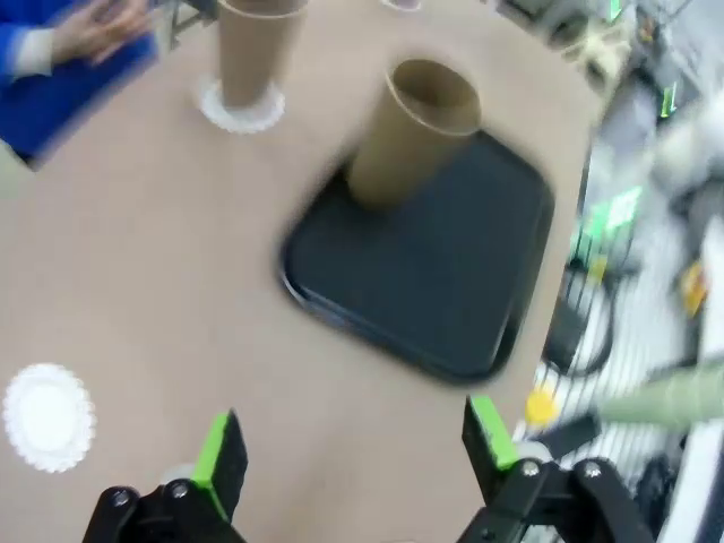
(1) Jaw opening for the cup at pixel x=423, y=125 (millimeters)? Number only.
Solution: 70
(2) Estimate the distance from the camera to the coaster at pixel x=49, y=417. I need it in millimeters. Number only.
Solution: 274
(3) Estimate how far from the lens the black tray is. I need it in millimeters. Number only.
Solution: 412
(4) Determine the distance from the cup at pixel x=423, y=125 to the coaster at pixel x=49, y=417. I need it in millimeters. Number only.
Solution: 397
